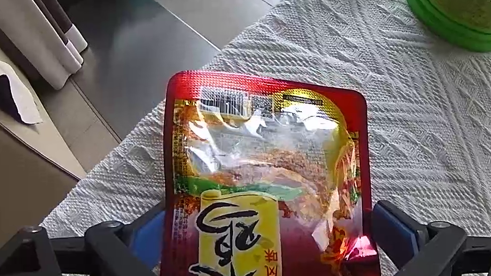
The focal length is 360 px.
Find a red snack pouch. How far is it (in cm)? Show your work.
Position in the image: (268, 180)
Opposite edges: (166, 189), (370, 189)
Span in pixels = 370 - 166 = 204 px
True span ≈ 7.3 cm
Depth = focal length · true span / span in pixels = 360 · 7.3 / 204 = 12.9 cm
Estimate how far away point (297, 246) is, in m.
0.112
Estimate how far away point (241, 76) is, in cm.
14.0
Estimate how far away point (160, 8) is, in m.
0.897
